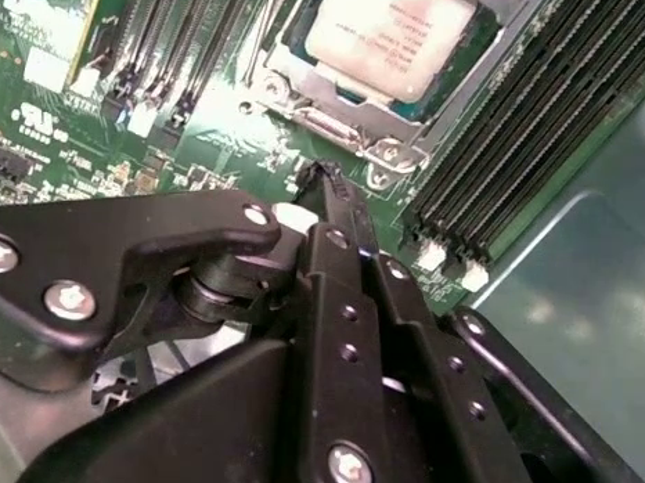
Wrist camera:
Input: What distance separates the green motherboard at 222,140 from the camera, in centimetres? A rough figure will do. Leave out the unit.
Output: 20
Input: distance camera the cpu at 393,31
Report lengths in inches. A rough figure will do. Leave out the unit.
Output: 7
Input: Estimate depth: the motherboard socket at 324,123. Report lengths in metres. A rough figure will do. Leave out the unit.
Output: 0.19
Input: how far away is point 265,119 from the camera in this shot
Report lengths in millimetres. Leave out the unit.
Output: 197
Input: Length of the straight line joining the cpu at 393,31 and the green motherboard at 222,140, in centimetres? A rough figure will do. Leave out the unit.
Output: 7
